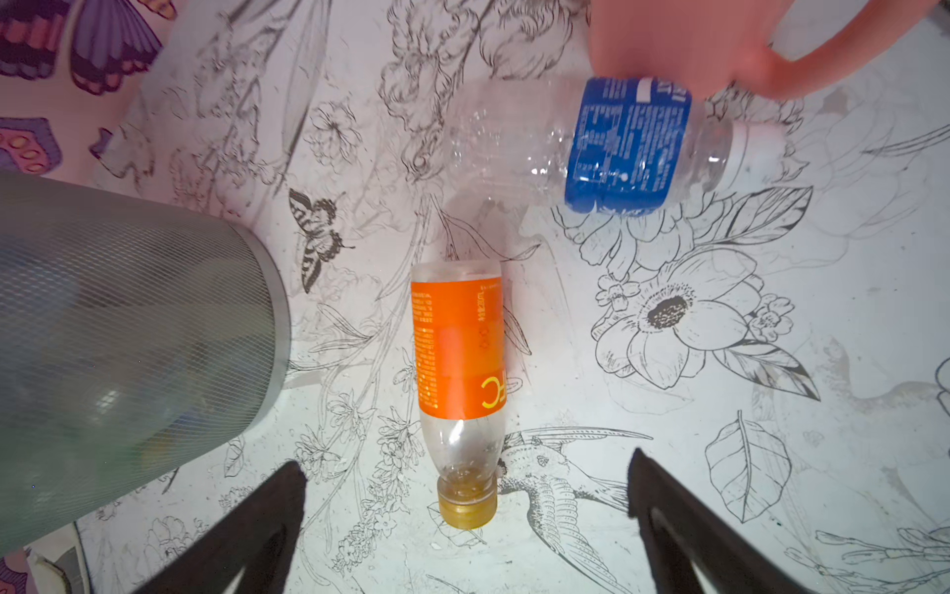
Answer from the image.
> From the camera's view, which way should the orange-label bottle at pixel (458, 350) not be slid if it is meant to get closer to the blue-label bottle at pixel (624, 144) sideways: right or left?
left
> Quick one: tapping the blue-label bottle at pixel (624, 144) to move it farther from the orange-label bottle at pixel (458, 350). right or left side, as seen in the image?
left
